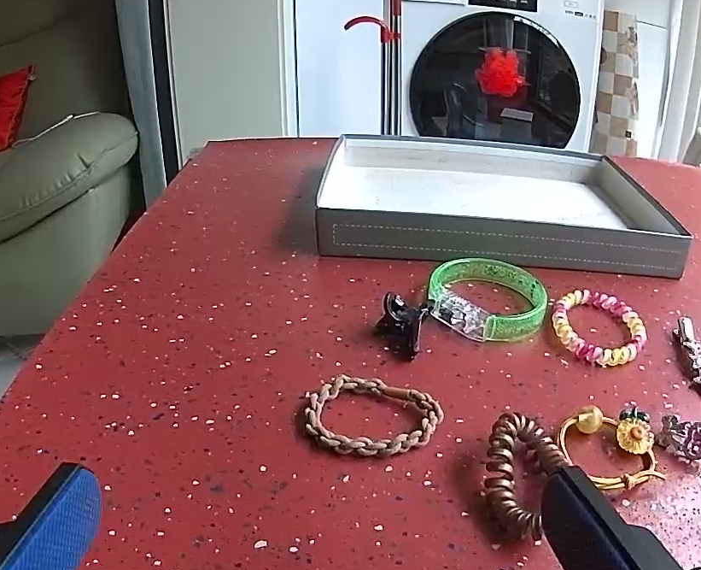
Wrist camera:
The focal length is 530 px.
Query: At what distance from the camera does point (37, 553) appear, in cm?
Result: Estimated at 7.3 cm.
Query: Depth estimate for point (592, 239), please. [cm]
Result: It's roughly 34.6 cm from the lens.
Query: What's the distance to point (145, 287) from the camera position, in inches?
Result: Looks like 13.5 in.
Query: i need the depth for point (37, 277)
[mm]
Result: About 929 mm.
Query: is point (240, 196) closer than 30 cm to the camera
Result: No
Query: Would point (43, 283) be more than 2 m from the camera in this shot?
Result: No
